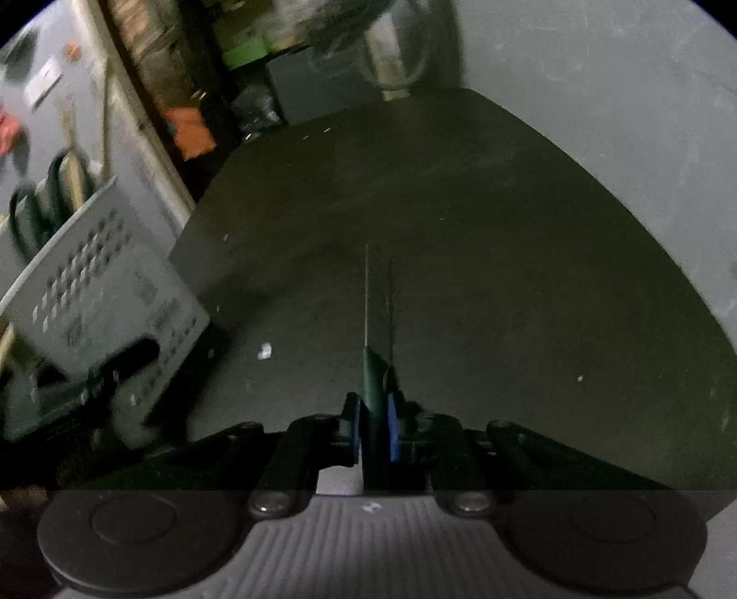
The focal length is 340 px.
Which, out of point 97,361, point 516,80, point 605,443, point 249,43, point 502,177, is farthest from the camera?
point 249,43

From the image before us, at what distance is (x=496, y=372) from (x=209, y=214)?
40.7 cm

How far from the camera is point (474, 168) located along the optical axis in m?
0.316

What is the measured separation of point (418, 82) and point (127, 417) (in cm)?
84.7

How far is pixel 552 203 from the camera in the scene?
25.6 cm

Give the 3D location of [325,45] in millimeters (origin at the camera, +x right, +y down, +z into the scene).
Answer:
(-89, -503, 481)

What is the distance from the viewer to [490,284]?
220 millimetres

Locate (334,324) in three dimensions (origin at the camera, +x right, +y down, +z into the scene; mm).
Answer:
(-26, 5, 231)

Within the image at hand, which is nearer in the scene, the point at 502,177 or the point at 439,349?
the point at 439,349

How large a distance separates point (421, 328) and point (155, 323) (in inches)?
7.02

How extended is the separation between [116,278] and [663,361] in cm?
33.7

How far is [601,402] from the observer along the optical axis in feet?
0.494

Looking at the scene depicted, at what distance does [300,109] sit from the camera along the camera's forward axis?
107.9cm

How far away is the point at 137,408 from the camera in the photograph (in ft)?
0.669

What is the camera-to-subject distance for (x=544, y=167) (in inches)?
11.56

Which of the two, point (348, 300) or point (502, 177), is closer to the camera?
point (348, 300)

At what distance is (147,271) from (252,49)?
6.564 ft

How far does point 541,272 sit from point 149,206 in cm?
113.1

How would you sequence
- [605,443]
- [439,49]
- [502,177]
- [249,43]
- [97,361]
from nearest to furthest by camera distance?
[605,443] < [97,361] < [502,177] < [439,49] < [249,43]

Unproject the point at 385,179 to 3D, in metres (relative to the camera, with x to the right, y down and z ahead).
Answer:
(0.013, -0.146, 0.339)

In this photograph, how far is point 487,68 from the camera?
0.428 meters

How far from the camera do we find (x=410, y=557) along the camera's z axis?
0.040 metres
